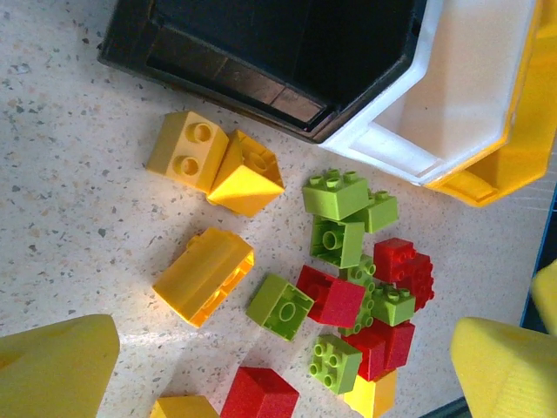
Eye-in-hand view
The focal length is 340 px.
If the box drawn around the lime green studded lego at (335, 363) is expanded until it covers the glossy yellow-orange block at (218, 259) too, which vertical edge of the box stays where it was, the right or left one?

right

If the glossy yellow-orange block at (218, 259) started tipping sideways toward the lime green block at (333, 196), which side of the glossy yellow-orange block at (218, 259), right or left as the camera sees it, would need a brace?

right

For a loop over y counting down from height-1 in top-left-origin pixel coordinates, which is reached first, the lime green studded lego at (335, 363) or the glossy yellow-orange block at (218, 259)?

the lime green studded lego

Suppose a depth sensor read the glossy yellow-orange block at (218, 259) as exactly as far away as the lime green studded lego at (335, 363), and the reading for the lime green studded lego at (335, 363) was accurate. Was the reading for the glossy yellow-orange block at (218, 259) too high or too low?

too high

